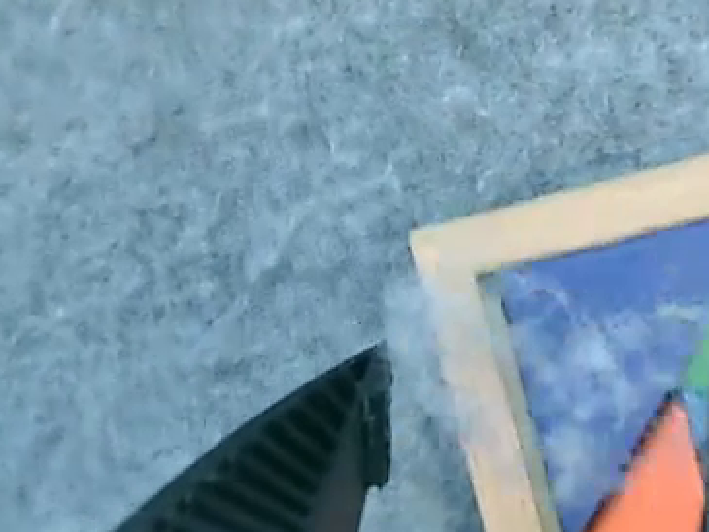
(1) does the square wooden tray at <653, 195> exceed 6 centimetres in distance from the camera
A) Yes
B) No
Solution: A
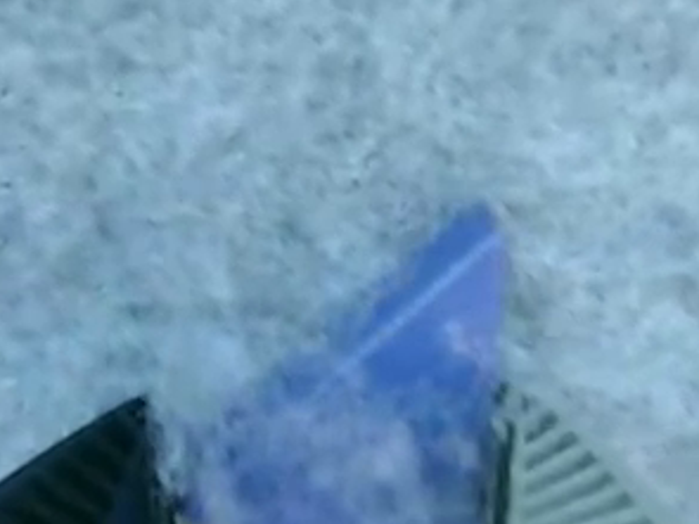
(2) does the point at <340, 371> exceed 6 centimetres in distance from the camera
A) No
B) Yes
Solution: B
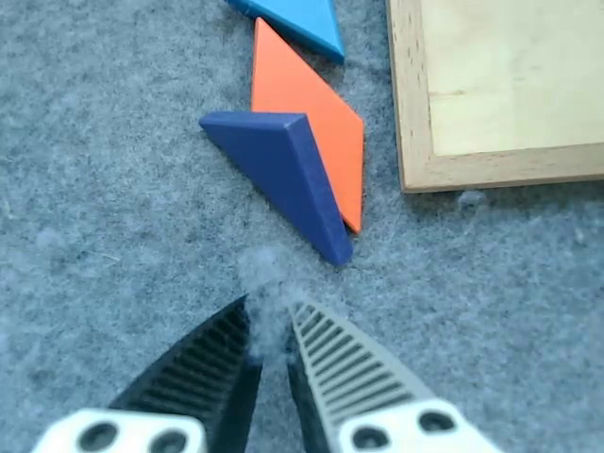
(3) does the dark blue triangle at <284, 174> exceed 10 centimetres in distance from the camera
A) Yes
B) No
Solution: A
